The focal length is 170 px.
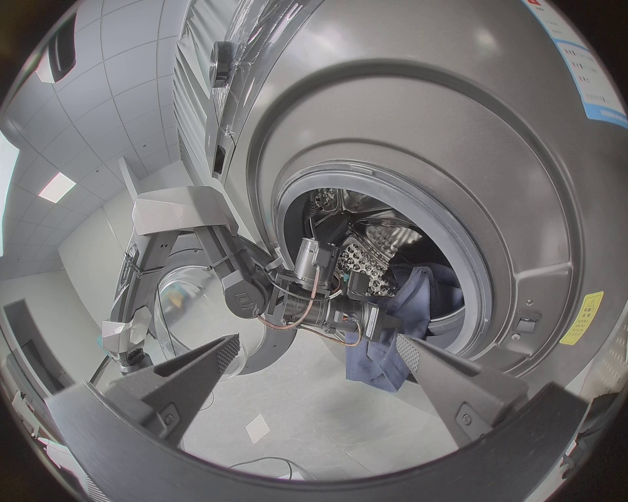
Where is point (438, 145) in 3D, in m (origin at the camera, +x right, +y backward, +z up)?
(0.069, -0.073, 0.059)

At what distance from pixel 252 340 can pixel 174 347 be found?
265 millimetres

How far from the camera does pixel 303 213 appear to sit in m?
0.294

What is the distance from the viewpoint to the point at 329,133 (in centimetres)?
11.9

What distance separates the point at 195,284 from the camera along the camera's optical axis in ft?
1.102

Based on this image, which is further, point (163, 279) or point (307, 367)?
point (307, 367)

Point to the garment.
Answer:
[392, 352]

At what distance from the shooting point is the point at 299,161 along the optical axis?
165 millimetres

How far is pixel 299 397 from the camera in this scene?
523mm

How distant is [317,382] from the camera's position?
1.825 ft

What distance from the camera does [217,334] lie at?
15.13 inches

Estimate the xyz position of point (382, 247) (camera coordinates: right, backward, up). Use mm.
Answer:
(226, -544, 7)

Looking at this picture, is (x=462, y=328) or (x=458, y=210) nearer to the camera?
(x=458, y=210)

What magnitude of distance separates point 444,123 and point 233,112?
225 mm

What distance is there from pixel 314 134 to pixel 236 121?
0.127m

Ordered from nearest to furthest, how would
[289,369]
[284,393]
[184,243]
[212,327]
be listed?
1. [184,243]
2. [212,327]
3. [284,393]
4. [289,369]

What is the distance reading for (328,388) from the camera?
1.688 feet

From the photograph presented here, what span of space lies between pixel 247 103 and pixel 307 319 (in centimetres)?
27.5
